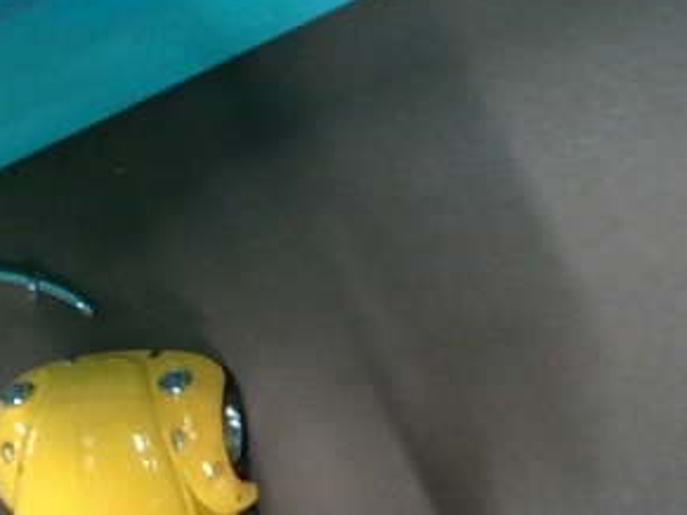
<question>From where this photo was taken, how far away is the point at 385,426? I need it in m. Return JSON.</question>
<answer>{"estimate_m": 0.175}</answer>
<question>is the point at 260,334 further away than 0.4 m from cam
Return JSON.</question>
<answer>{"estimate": false}</answer>
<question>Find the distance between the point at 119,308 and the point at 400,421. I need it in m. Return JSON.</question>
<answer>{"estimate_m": 0.060}</answer>
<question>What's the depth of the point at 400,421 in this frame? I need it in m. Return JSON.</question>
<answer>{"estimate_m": 0.174}</answer>
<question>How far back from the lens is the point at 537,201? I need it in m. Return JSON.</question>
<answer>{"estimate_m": 0.165}</answer>
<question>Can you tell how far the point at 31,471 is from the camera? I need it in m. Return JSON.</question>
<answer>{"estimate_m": 0.165}</answer>
